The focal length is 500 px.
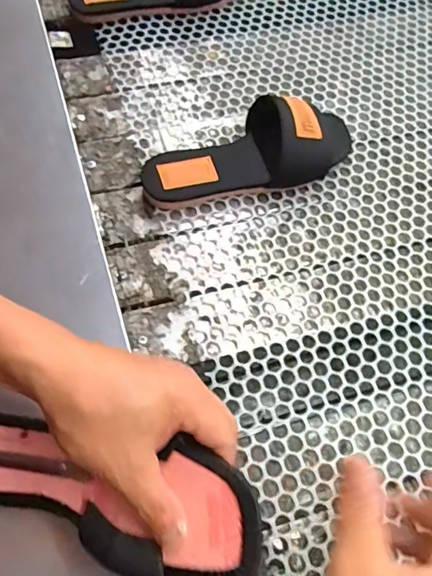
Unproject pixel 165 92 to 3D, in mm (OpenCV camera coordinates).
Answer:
(-59, -228, 567)

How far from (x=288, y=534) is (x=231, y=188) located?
1.012 feet

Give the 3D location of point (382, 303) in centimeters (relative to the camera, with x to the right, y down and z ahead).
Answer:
(15.4, 1.2, 47.6)

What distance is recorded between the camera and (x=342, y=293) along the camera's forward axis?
0.476 m

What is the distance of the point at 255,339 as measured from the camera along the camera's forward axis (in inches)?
17.62

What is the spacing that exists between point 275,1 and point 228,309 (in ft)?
1.480

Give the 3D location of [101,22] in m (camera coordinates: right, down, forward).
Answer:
(-0.143, -0.333, 0.603)

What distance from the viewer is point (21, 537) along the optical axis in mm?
366

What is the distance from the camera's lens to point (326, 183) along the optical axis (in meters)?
0.532

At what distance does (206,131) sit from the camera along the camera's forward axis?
544mm

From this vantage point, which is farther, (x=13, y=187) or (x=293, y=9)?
(x=293, y=9)

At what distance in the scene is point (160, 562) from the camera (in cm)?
29.1

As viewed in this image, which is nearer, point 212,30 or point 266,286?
point 266,286

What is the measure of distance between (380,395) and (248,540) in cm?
20.5

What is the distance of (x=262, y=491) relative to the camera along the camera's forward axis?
0.392 m

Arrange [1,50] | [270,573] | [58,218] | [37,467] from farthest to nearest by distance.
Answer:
[1,50] > [58,218] > [270,573] > [37,467]

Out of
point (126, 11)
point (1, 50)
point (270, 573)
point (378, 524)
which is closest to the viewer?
point (378, 524)

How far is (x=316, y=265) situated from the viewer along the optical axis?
489mm

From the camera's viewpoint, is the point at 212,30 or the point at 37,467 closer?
the point at 37,467

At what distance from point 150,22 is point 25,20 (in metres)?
0.154

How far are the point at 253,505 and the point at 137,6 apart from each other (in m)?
0.592

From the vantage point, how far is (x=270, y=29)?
24.87 inches

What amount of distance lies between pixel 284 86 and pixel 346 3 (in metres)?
0.187
